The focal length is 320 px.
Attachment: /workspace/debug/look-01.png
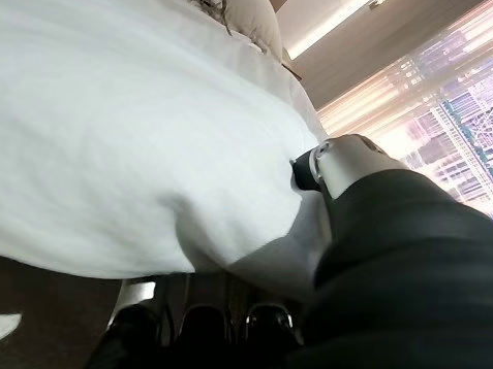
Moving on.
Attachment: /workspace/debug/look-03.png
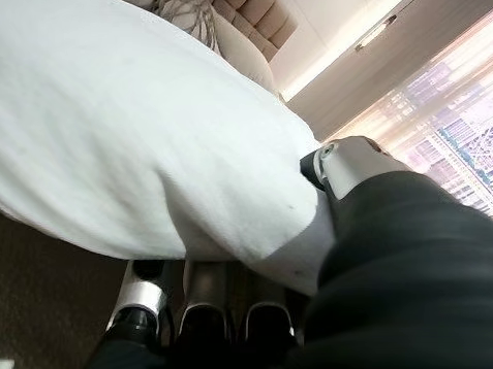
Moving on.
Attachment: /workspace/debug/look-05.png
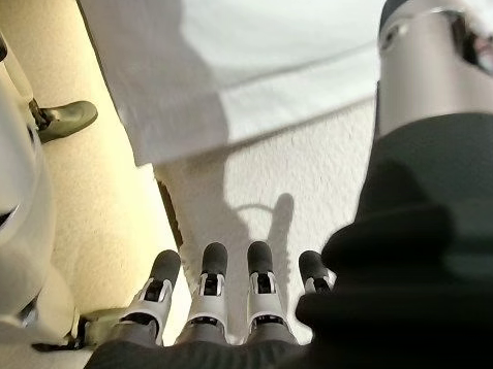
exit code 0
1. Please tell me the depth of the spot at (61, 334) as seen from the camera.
Estimated at 47cm.
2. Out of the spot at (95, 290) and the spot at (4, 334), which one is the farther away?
The more distant is the spot at (95, 290).
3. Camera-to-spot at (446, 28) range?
6cm from the camera.
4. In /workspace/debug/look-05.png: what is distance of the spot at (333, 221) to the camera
32cm, roughly.
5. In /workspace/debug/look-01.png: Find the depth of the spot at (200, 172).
Close to 9cm.
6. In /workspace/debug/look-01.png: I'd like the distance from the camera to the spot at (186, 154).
I'd say 9cm.
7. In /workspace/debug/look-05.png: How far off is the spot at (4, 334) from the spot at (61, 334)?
About 13cm, straight-line.
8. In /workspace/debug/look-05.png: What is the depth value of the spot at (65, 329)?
48cm from the camera.
